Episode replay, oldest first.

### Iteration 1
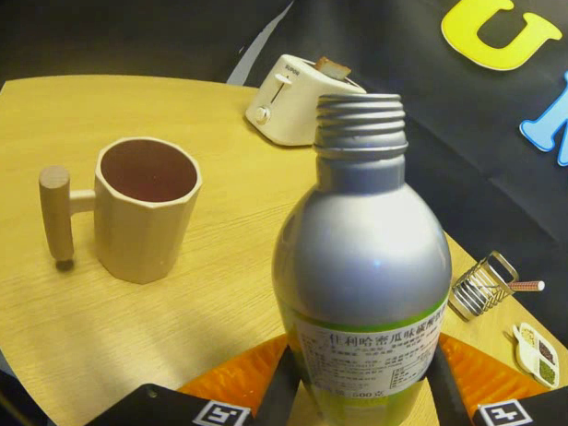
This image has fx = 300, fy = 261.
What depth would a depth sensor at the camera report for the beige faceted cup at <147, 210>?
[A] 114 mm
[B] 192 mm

B

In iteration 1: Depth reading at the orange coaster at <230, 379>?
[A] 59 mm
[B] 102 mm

B

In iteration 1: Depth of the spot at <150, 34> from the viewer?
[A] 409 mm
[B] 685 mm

B


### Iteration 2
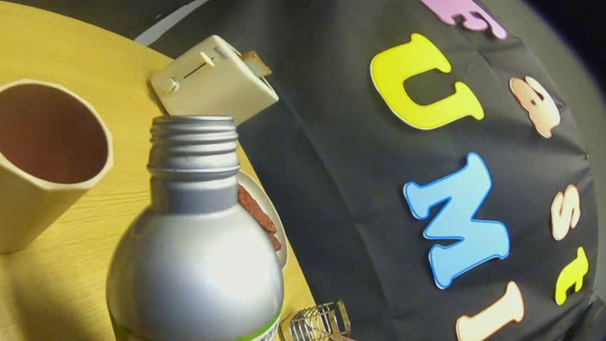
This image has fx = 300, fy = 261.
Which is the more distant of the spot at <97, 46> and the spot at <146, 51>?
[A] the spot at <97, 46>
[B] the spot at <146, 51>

B

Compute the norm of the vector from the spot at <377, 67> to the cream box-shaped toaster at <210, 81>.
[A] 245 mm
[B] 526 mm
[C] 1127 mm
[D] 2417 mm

B


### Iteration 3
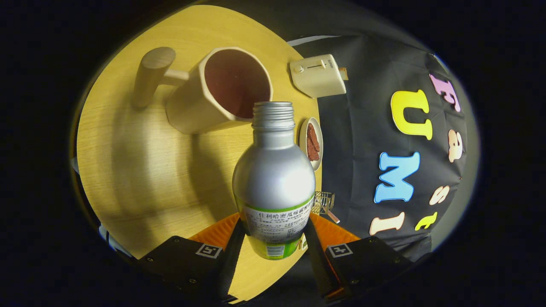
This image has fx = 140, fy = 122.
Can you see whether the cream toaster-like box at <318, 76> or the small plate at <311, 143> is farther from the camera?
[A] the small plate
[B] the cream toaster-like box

A

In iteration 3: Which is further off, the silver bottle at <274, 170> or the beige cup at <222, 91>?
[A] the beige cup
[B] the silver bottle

A

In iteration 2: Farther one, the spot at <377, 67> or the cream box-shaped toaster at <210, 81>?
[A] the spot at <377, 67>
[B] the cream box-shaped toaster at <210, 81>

A

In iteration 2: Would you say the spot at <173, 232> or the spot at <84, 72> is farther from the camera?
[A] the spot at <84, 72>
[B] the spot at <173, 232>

A

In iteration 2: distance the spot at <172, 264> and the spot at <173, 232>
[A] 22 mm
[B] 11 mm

B

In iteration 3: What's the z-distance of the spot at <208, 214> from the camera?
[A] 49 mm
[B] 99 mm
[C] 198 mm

C

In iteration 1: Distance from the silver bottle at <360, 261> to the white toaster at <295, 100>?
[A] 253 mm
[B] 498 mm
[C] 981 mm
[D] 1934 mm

B

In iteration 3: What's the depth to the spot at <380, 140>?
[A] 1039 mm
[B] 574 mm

B

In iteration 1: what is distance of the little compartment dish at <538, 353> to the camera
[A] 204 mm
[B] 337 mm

B

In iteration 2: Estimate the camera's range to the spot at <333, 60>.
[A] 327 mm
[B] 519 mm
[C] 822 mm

C

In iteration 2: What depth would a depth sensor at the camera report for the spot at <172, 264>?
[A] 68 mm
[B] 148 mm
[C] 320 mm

A

